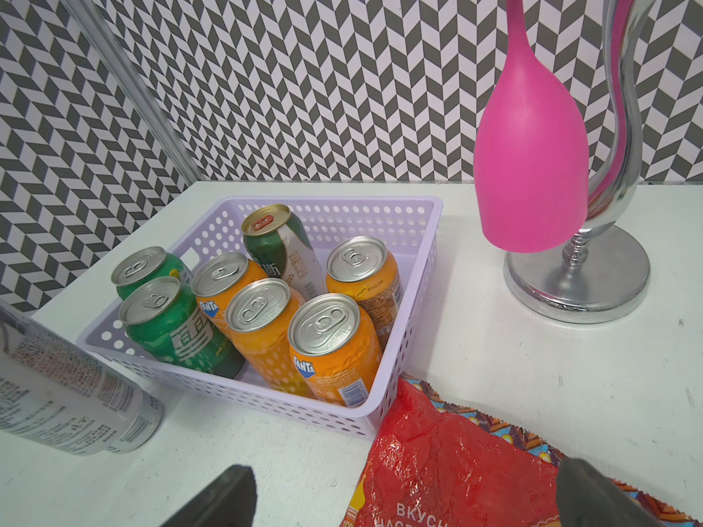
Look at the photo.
Moving sideways at a steady speed, the chrome stand @ (582, 281) would exit the picture slowest by heading which way, left or right?
Left.
If the chrome stand @ (582, 281) were pushed a little toward the right edge of the frame, would it get farther from the centre?
Yes.
